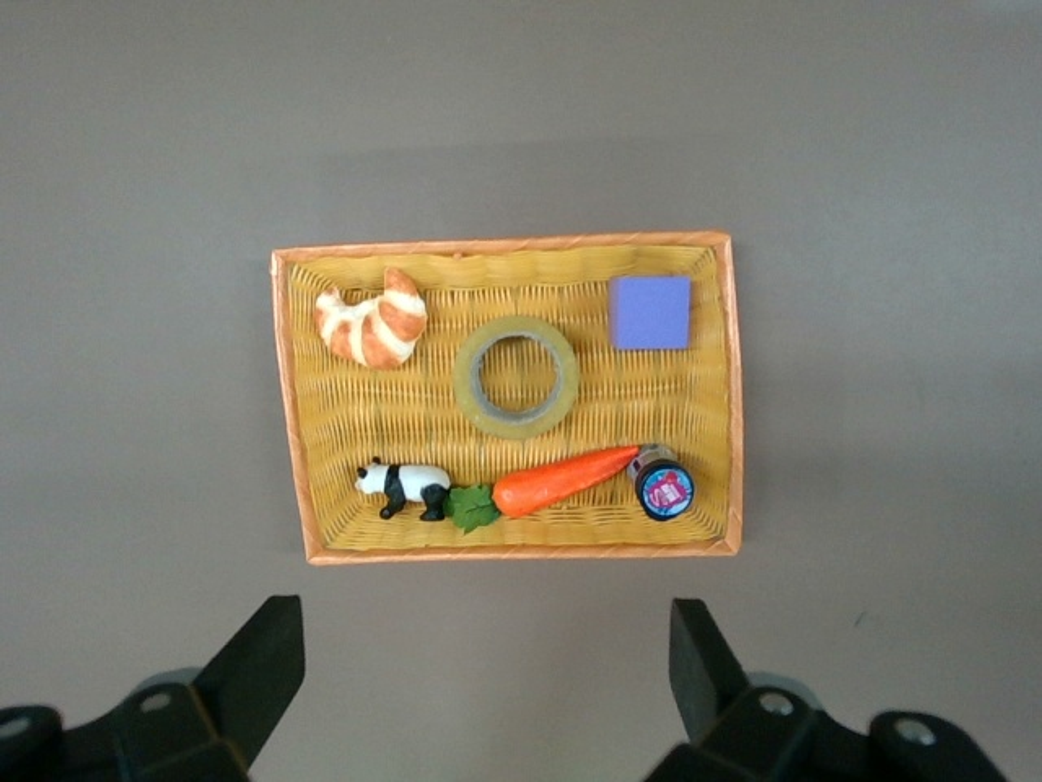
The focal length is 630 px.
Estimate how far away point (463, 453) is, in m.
0.62
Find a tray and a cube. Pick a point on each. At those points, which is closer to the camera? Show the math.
Tray: pixel (352, 414), depth: about 61.4 cm
Cube: pixel (648, 308), depth: about 53.4 cm
Comparison: 53.4 < 61.4
Closer: cube
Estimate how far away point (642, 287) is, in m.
0.53
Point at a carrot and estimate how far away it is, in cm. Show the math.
Pixel: (523, 492)
Edge pixels: (496, 501), (638, 454)
Apparent span = sqrt((638 - 496)^2 + (501 - 454)^2) = 150 px
Actual span: about 14.0 cm
Depth = focal length * actual span / apparent span = 630 * 14.0 / 150 = 58.8 cm
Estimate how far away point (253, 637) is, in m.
0.13
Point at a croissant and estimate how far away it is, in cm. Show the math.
Pixel: (375, 333)
Edge pixels: (324, 341), (423, 306)
Apparent span = sqrt((423 - 324)^2 + (341 - 306)^2) = 105 px
Actual span: about 9.6 cm
Depth = focal length * actual span / apparent span = 630 * 9.6 / 105 = 57.6 cm
